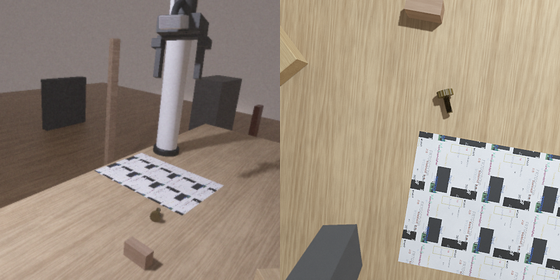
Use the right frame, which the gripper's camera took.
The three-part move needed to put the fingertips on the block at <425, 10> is 2.5 cm to the left, 12.9 cm up and 30.7 cm forward.
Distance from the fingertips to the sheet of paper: 30.9 cm.
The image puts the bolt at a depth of 36.6 cm.
